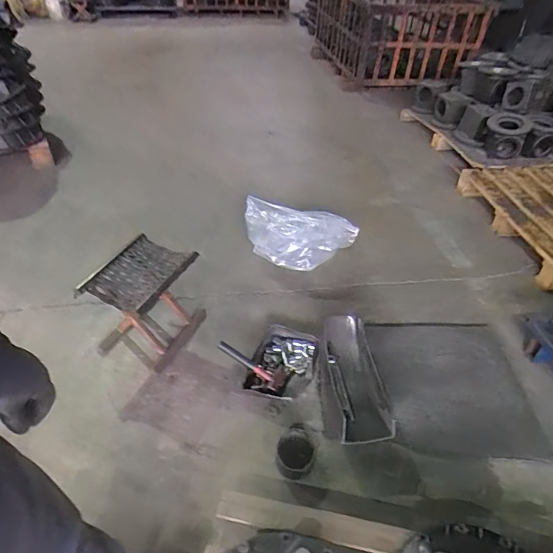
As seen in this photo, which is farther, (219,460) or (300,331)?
(300,331)

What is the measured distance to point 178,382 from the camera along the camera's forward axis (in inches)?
55.20

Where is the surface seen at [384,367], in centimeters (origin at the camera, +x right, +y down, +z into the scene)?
(37.2, 31.2, 145.5)

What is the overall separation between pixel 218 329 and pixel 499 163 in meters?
1.763

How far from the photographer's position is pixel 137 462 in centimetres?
119.8

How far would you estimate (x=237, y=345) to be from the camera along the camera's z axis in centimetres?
152.5

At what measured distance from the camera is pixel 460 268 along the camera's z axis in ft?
6.179

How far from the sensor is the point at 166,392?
1.371 meters

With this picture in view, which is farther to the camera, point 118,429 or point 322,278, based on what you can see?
point 322,278

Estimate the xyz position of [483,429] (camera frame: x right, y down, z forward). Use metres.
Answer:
(0.624, 0.462, 1.277)

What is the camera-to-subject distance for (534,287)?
1.658 metres

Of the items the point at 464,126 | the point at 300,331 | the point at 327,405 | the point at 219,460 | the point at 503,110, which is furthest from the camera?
the point at 464,126

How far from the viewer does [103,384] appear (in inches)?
54.83

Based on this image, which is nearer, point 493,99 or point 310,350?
point 310,350

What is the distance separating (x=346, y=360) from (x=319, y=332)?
14.2 centimetres

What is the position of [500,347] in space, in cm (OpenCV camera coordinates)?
(78.3, 24.9, 148.1)

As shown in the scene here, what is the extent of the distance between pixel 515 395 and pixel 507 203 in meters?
1.096

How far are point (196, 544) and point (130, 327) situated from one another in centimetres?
76.5

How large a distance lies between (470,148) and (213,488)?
231.7 cm

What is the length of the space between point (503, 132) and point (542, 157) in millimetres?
234

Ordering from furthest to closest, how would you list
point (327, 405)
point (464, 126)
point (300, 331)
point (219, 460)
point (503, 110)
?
1. point (464, 126)
2. point (503, 110)
3. point (300, 331)
4. point (327, 405)
5. point (219, 460)

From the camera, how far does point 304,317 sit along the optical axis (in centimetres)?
160.8

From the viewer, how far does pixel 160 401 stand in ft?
4.408
